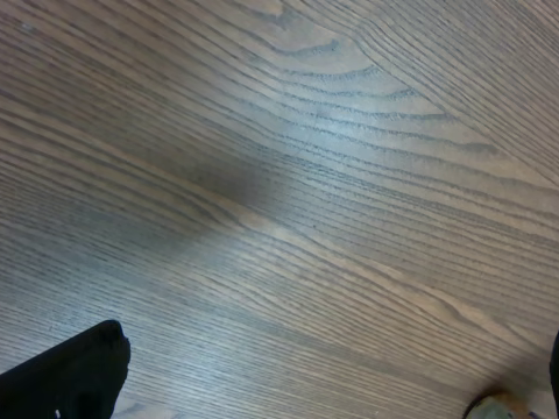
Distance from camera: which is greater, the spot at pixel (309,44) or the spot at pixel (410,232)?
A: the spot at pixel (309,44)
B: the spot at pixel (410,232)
B: the spot at pixel (410,232)
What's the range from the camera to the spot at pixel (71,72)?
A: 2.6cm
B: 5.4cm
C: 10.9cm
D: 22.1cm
D: 22.1cm
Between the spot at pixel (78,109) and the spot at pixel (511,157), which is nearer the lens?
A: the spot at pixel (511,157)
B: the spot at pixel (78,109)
B: the spot at pixel (78,109)
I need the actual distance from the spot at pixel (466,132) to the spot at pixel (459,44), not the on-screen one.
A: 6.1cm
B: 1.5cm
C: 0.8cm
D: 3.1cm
A: 6.1cm
